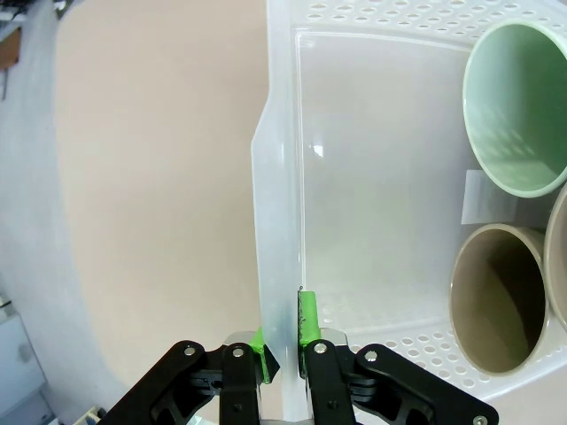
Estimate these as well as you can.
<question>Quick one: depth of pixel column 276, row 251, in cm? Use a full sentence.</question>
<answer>The depth of pixel column 276, row 251 is 11.1 centimeters.</answer>
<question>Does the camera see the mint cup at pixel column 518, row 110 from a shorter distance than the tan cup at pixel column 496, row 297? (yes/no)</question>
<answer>yes</answer>
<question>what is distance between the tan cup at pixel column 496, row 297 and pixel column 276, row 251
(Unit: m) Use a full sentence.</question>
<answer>The distance from the tan cup at pixel column 496, row 297 to pixel column 276, row 251 is 0.173 meters.</answer>
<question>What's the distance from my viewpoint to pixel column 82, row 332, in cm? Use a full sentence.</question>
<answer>Pixel column 82, row 332 sits 195.8 centimeters from the camera.</answer>
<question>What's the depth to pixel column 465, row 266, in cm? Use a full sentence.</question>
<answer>Pixel column 465, row 266 lies at roughly 18.8 centimeters from the camera.</answer>
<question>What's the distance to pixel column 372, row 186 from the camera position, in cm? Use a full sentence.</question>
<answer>Looking through the camera, pixel column 372, row 186 is about 24.5 centimeters away.</answer>
